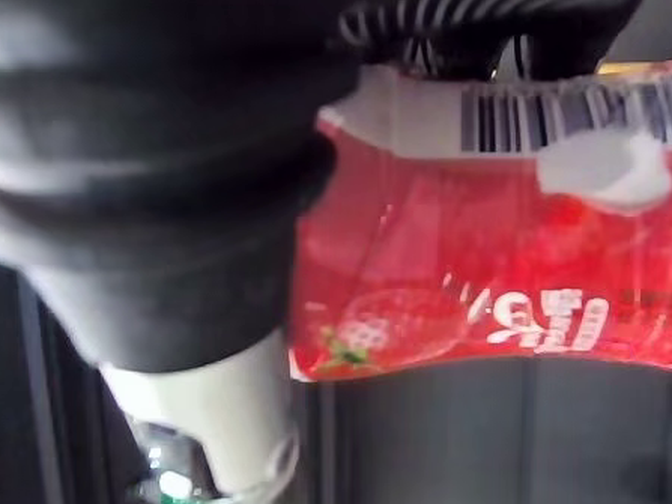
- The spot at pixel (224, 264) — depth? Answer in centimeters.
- Approx. 6.3 centimeters.
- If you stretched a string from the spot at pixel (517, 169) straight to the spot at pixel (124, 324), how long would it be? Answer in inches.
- Approx. 2.8 inches.
